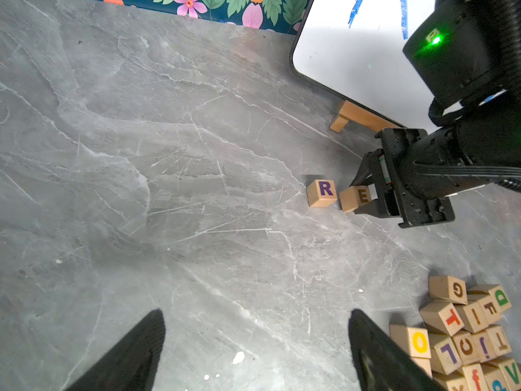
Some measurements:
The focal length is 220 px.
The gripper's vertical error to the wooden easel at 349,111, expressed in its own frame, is 4 cm up.
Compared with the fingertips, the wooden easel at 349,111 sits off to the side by 14 cm right.
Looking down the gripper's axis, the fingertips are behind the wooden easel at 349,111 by 30 cm.
